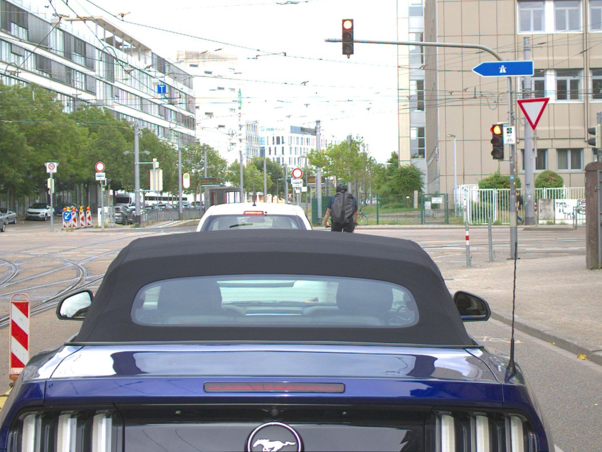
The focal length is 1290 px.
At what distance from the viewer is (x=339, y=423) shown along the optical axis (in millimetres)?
3526

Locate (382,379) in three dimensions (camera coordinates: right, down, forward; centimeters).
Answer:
(25, 46, 392)

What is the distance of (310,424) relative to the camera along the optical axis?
343cm

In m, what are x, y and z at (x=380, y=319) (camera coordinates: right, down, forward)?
(0.32, 0.38, 5.20)

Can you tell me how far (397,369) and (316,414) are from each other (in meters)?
0.57

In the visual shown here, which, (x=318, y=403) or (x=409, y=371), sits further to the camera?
(x=409, y=371)

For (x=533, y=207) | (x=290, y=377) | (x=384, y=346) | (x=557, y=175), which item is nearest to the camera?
(x=290, y=377)

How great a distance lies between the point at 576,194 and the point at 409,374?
219ft

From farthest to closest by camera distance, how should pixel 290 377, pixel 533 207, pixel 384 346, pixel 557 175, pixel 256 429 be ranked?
pixel 557 175 → pixel 533 207 → pixel 384 346 → pixel 290 377 → pixel 256 429

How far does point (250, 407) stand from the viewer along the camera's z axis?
3.66 meters

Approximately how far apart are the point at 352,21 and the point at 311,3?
2075mm

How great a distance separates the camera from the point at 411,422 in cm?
357

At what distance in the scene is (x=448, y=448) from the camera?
11.9 feet

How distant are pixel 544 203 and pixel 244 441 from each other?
218 ft

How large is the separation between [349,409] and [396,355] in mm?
623

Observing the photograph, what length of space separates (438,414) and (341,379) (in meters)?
0.41

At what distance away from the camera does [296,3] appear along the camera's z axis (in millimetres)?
27326

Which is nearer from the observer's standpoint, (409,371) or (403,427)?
(403,427)

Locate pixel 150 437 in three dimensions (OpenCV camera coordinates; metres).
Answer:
(-0.44, 0.61, 3.74)

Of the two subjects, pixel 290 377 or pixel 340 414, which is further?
pixel 290 377

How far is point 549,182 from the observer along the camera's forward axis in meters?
73.9

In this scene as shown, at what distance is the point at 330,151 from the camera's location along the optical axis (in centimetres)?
7774

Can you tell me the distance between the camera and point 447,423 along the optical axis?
3.70m
